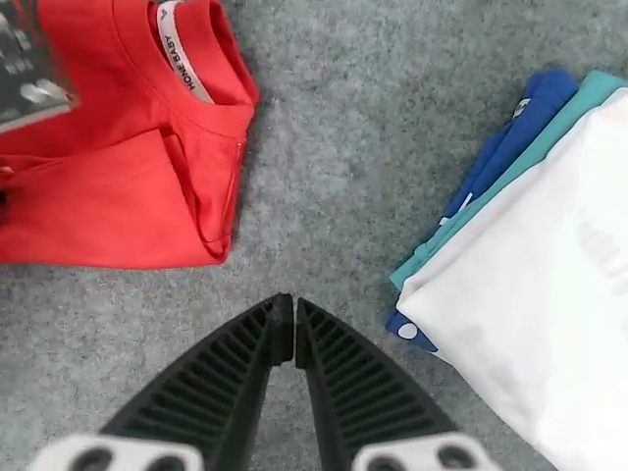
In this image, the depth of point column 462, row 270 is roughly 21.0 centimetres.
The camera sees point column 83, row 256 at a depth of 23.5 centimetres.
The scene depth at point column 341, row 271 is 25.7 centimetres.
From the lens, point column 483, row 437 is about 27.3 centimetres away.
The camera's distance to point column 601, row 221 comes out to 21.0 centimetres.
The range from the camera to point column 224, row 153 is 23.0 centimetres.
The z-distance from the camera to point column 607, row 166 is 20.9 centimetres.
